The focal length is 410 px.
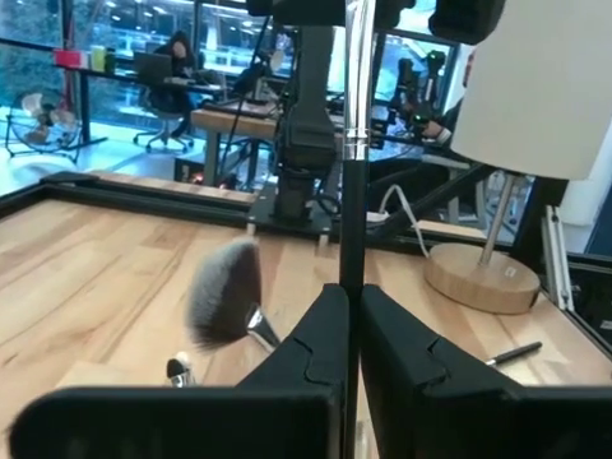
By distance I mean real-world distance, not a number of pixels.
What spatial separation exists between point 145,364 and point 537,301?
1.592 feet

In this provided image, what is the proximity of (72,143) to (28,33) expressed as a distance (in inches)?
52.00

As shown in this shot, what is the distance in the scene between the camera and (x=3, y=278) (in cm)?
41.7

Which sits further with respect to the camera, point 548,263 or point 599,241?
point 599,241

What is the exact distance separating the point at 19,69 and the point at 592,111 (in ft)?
17.003

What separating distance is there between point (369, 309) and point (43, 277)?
1.459ft

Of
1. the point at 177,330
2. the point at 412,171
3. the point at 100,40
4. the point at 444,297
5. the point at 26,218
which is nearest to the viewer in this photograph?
the point at 177,330

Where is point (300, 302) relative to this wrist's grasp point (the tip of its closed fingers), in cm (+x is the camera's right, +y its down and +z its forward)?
(-1.9, 6.1, 34.7)

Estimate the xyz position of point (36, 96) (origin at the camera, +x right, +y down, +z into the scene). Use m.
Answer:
(-2.405, -1.189, 3.726)

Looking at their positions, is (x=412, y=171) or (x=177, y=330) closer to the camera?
(x=177, y=330)

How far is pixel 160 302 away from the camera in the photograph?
0.417 meters

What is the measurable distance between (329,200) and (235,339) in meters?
0.455

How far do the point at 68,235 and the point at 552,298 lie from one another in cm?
64.2

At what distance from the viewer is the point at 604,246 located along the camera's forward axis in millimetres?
2569

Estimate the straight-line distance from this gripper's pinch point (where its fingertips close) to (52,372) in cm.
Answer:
29.7

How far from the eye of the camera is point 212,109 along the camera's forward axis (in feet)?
6.507

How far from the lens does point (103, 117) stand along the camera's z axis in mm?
4263

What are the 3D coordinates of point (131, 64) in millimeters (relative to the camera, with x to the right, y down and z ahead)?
(-1592, -1512, 3816)

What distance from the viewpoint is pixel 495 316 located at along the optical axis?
1.596 ft

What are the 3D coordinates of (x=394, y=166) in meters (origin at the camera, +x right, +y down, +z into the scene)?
(0.504, -0.358, 2.342)

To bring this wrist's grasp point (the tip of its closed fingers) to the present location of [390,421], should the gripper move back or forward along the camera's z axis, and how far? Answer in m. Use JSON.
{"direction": "back", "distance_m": 0.036}

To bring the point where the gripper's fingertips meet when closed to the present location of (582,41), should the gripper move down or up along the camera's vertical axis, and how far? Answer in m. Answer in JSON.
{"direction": "up", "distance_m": 0.199}

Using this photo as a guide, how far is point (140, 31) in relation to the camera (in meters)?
4.100

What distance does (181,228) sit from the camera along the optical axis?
605mm

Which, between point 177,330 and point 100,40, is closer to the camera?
point 177,330

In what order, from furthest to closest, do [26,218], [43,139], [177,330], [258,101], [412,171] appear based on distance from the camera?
[43,139] → [258,101] → [412,171] → [26,218] → [177,330]

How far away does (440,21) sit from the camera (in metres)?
0.237
